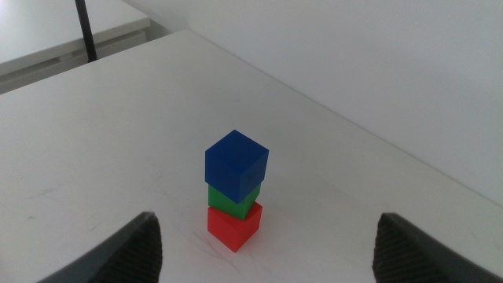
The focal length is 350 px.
| the blue cube at <236, 156>_width | 0.07 metres |
